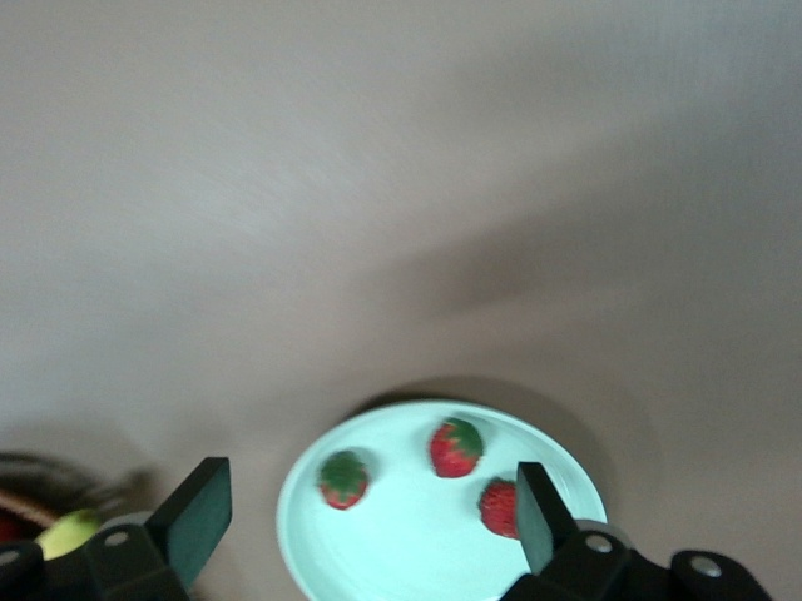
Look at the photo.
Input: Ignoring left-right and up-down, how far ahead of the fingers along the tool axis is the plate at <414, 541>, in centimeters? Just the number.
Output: 15.1
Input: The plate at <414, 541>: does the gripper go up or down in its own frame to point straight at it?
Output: down
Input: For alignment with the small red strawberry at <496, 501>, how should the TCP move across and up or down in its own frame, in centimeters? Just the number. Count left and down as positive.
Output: (-6.4, 6.2)
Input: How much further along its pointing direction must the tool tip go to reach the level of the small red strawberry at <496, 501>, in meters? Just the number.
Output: 0.113
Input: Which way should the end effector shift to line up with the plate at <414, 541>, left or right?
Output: right
